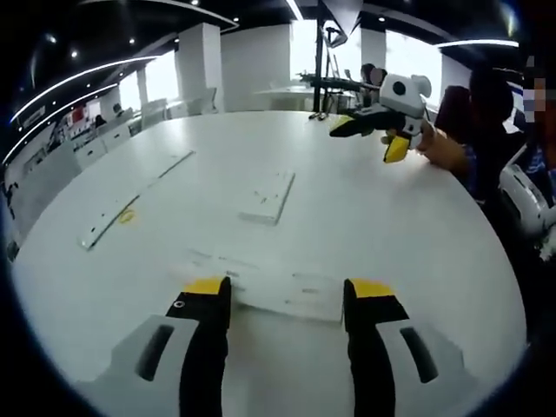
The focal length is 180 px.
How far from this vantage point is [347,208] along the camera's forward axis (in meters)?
0.208

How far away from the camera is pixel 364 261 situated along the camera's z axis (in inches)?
5.81

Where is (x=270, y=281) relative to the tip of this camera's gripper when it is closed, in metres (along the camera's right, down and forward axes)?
(-0.009, 0.008, 0.012)

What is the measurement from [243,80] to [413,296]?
4894 millimetres

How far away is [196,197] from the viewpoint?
9.17 inches

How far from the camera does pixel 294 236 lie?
0.574 ft

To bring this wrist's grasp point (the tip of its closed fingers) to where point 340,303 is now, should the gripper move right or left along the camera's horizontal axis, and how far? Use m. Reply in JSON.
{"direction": "right", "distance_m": 0.043}

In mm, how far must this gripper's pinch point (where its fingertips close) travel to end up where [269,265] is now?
27

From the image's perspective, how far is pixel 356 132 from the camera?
24.9 cm

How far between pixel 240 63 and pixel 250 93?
0.887 metres

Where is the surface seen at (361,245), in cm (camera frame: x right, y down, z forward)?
(7.3, 3.6, 16.2)

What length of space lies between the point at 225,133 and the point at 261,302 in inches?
19.35

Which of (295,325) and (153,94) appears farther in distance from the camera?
(153,94)

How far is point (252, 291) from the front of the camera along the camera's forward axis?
130mm

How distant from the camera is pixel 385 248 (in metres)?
0.157

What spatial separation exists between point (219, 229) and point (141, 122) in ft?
9.207

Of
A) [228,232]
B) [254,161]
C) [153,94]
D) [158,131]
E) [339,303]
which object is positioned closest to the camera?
[339,303]

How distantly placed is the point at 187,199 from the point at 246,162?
0.128m

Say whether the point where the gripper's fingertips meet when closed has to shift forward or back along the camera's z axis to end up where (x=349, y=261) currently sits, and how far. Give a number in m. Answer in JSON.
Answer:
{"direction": "forward", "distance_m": 0.025}

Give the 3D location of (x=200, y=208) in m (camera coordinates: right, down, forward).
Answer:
(-0.106, 0.002, 0.213)

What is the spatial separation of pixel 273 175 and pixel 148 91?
19.708 feet

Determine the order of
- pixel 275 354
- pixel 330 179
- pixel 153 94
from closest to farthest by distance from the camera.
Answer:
1. pixel 275 354
2. pixel 330 179
3. pixel 153 94

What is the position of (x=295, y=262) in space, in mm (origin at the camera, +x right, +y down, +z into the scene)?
(9, 47, 151)

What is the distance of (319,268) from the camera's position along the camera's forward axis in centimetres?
14.5

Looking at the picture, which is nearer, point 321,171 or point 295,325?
point 295,325

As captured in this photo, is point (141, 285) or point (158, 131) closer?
point (141, 285)

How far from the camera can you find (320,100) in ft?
3.005
